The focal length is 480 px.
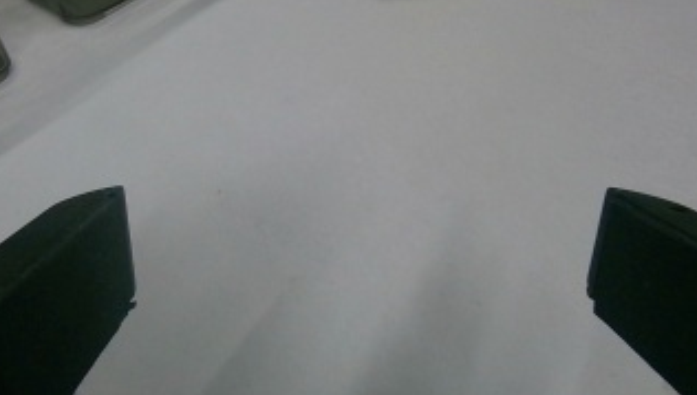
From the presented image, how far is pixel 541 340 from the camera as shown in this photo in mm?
147

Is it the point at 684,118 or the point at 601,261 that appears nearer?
the point at 601,261

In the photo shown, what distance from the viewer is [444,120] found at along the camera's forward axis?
0.641ft

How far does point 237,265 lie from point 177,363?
1.25 inches

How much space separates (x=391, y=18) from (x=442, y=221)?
0.383 feet

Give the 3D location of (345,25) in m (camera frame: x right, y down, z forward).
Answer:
(-0.002, -0.082, 0.223)

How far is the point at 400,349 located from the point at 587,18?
215 mm

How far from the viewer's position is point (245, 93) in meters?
0.187

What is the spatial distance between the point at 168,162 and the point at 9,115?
0.203 feet

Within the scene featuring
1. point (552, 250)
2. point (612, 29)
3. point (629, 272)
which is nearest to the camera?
point (629, 272)

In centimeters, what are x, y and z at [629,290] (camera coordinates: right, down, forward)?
(4.6, 1.5, 8.2)

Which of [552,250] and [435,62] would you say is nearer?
[552,250]

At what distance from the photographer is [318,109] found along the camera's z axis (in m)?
0.188

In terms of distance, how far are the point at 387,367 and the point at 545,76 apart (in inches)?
6.20

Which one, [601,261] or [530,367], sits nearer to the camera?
[601,261]

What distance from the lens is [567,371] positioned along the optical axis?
143 millimetres

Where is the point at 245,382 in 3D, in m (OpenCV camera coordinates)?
(-0.027, 0.048, 0.126)

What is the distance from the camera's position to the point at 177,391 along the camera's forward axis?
122mm

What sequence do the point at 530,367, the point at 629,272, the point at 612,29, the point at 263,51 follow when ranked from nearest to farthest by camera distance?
1. the point at 629,272
2. the point at 530,367
3. the point at 263,51
4. the point at 612,29

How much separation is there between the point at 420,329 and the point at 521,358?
0.098 ft

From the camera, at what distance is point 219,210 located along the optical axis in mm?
154

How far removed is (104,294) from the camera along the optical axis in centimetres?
7.5

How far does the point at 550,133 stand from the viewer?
20.1 centimetres
